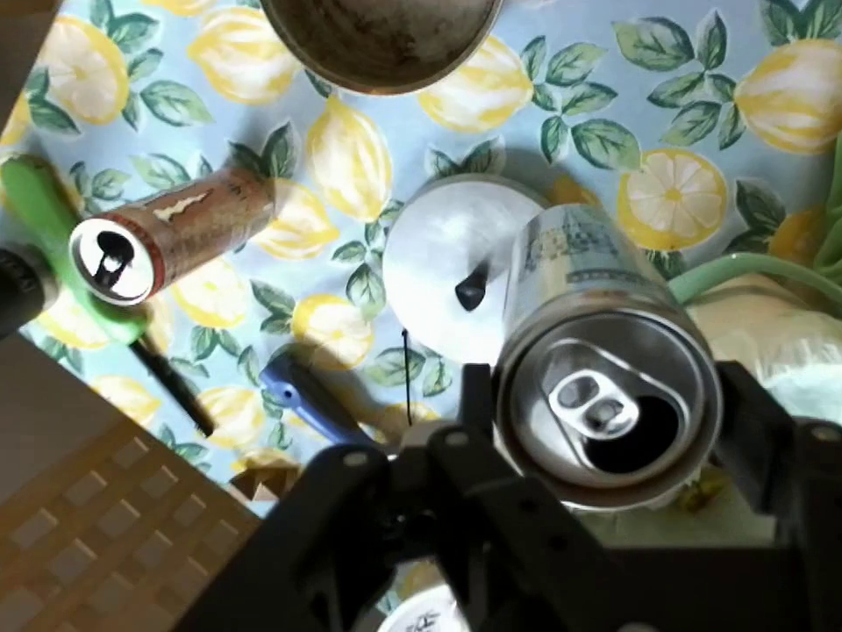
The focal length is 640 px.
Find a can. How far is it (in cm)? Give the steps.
Location: (610, 405)
Edge pixels: (500, 356), (712, 359)
Size in pixels = √((712 - 500)² + (359 - 356)²) = 212 px
Physical size ≈ 4.8 cm
Depth = focal length · physical size / size in pixels = 640 · 4.8 / 212 = 14.5 cm
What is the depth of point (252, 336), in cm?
58.0
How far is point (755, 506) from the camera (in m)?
0.139
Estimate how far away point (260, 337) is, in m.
0.579
